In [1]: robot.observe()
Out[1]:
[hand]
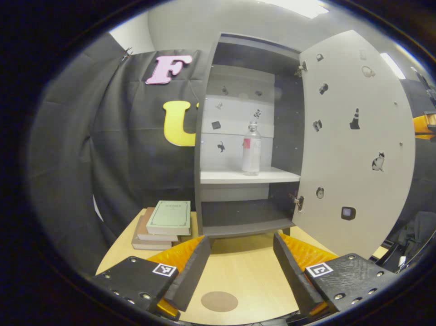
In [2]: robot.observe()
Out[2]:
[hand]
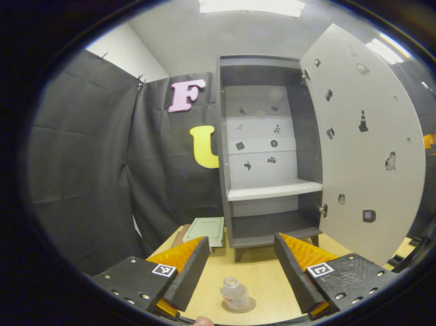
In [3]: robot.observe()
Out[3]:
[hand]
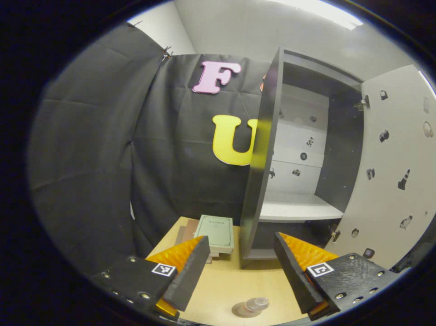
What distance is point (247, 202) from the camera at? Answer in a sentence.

Point (247, 202) lies at roughly 586 millimeters from the camera.

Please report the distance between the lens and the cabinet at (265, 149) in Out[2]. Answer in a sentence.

The estimated depth of the cabinet at (265, 149) in Out[2] from the camera is 738 millimeters.

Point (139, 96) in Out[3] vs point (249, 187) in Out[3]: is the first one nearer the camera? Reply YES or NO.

NO

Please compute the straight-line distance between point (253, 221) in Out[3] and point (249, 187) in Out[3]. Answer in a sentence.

From point (253, 221) in Out[3] to point (249, 187) in Out[3] it is 202 millimeters.

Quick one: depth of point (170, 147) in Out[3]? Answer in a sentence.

Relative to the camera, point (170, 147) in Out[3] sits at a depth of 881 millimeters.

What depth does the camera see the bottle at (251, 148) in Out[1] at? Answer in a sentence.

The picture puts the bottle at (251, 148) in Out[1] at a depth of 485 millimeters.

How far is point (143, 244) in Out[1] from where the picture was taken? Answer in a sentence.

In camera coordinates, point (143, 244) in Out[1] has a depth of 449 millimeters.

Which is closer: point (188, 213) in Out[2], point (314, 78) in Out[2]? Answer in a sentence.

Weighing point (188, 213) in Out[2] against point (314, 78) in Out[2] for camera distance, the nearer is point (314, 78) in Out[2].

